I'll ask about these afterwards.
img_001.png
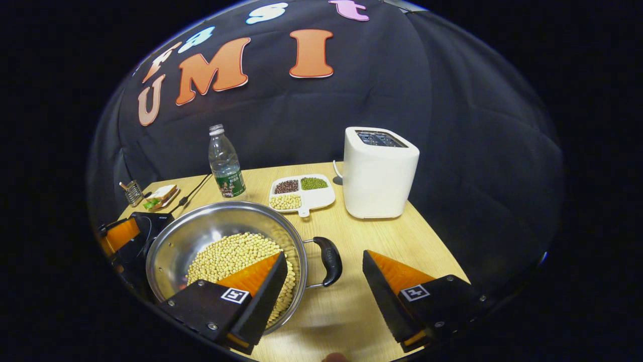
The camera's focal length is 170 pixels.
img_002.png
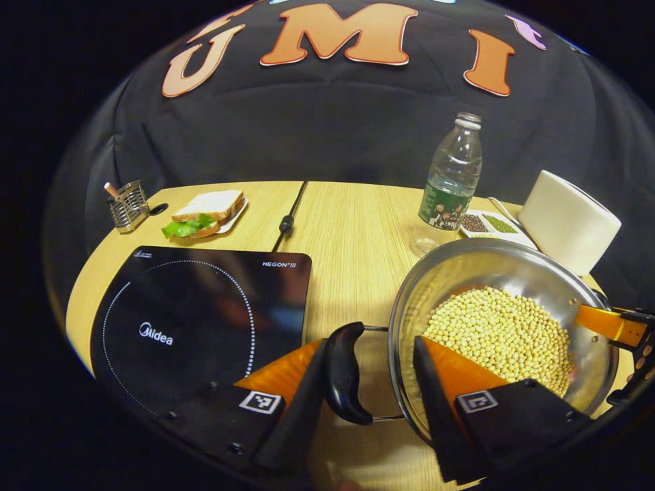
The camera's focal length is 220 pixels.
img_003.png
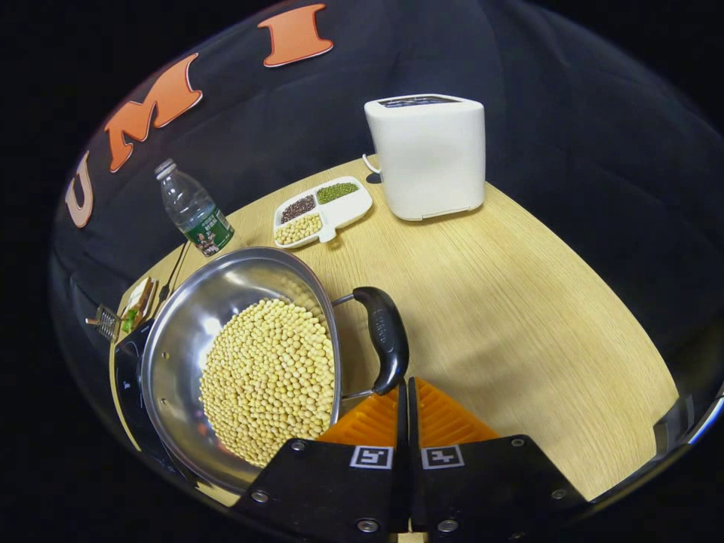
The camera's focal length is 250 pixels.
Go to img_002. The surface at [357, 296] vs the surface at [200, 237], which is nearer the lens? Weighing the surface at [357, 296] against the surface at [200, 237] for camera distance, the nearer is the surface at [357, 296].
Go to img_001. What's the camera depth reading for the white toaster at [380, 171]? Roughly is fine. The estimated depth of the white toaster at [380, 171] from the camera is 244 millimeters.
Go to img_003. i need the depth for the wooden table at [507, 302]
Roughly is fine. The z-distance from the camera to the wooden table at [507, 302] is 182 millimeters.
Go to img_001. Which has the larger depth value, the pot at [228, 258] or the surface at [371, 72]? Between the pot at [228, 258] and the surface at [371, 72], the object deeper in the scene is the surface at [371, 72].
